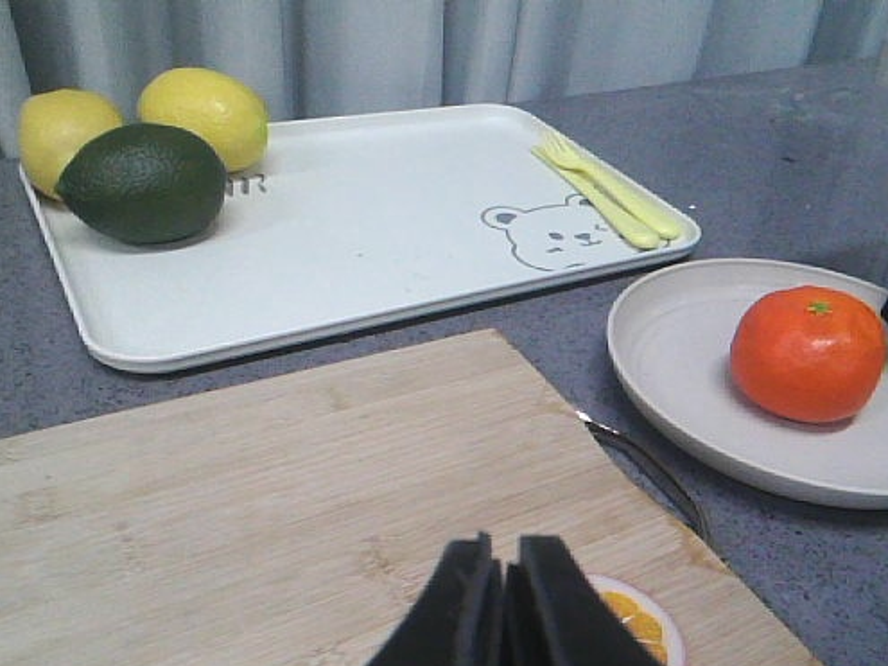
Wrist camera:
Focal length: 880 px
A vertical line starts at the photo's centre and slides sideways. To reach a side edge without ever crossing the orange near x=808, y=350, which way should it slide, right or left?
[1] left
[2] right

1

Looking at this photo directly, which side of the picture is the orange near x=808, y=350 on, left or right?
[1] right
[2] left

1

